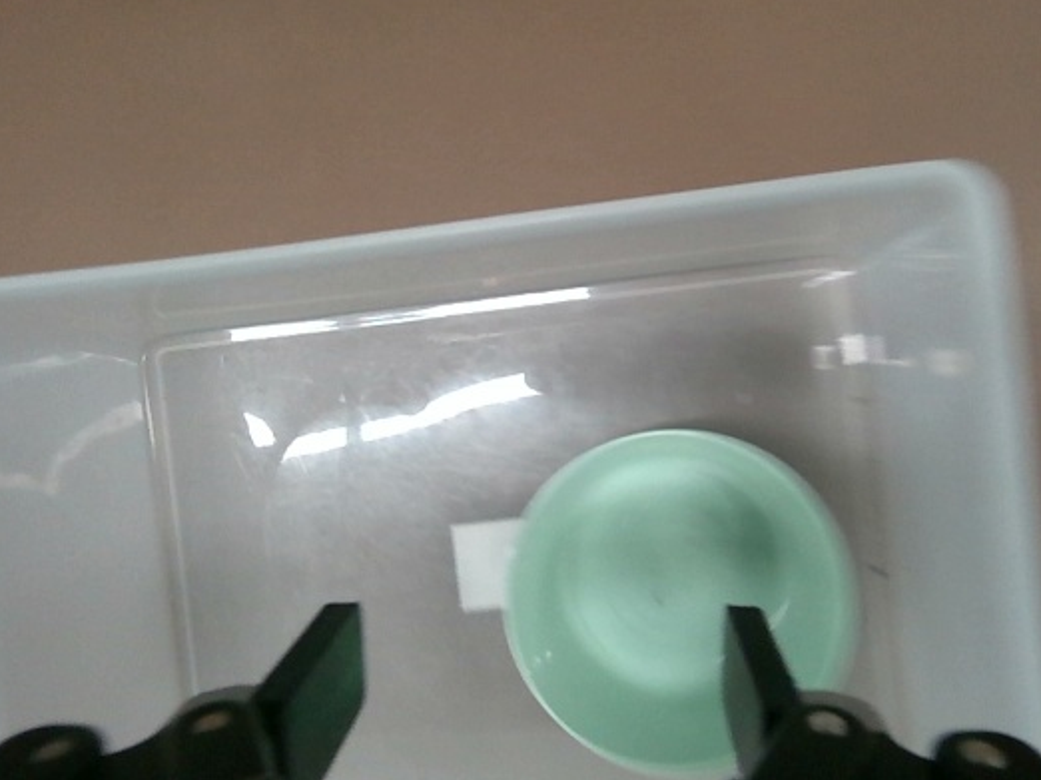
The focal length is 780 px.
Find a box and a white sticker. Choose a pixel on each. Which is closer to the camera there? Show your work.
Box: pixel (68, 483), depth ≈ 27.9 cm
White sticker: pixel (475, 571), depth ≈ 31.8 cm
Depths: 27.9 < 31.8
Answer: box
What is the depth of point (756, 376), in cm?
31.5
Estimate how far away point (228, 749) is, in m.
0.104
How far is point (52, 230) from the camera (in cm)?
32.5
